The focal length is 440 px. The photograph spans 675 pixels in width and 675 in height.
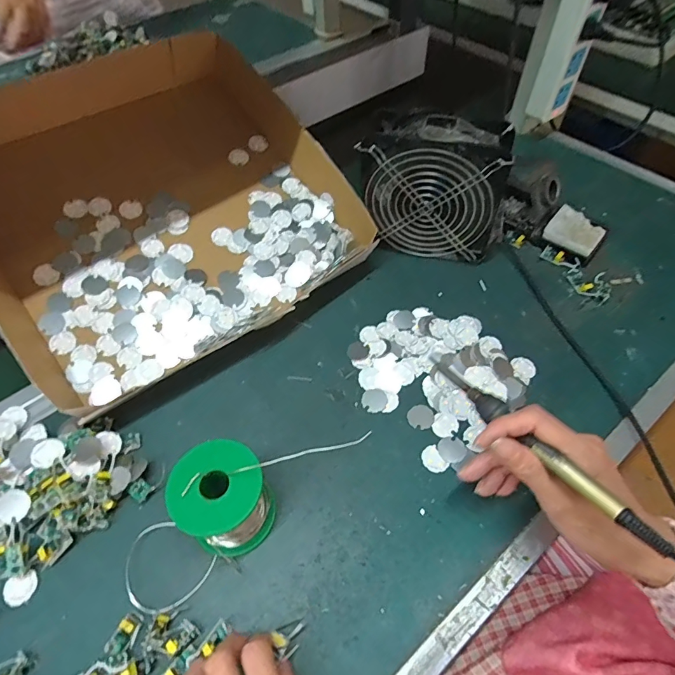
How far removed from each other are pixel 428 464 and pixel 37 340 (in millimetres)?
394

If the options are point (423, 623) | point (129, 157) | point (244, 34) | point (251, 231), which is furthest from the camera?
point (244, 34)

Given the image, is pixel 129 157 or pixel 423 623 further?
pixel 129 157

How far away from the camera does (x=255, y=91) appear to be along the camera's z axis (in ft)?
1.801

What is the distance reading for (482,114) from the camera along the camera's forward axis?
95.1cm

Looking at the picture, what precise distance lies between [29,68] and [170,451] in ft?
2.926

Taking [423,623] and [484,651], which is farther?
[484,651]

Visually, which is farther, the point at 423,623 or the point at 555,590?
the point at 555,590

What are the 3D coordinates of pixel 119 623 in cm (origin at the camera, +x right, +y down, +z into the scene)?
(-16.0, 21.0, 31.9)

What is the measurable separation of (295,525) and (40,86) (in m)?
0.576

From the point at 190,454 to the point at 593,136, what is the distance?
0.955m

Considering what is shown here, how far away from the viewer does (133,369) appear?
0.448 m

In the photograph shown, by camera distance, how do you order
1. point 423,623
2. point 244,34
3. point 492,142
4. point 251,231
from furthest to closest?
1. point 244,34
2. point 251,231
3. point 492,142
4. point 423,623

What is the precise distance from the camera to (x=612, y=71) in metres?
0.870

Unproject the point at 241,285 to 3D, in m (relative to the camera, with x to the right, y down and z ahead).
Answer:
(-0.110, -0.059, 0.498)

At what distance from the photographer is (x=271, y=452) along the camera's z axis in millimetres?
398

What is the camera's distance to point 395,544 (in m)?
0.354

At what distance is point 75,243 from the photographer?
483 millimetres

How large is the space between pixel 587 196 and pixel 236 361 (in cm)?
48.8

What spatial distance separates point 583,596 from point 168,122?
0.822m

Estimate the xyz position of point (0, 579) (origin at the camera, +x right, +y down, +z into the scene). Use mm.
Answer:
(-266, 192, 344)

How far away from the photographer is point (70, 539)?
35.8 cm

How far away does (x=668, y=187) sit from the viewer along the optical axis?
0.603 m
